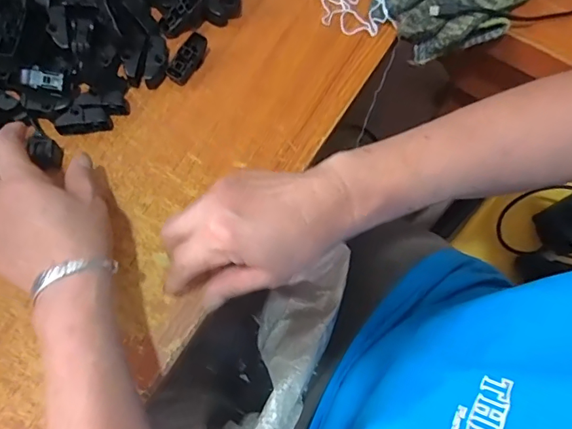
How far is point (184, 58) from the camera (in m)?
0.41
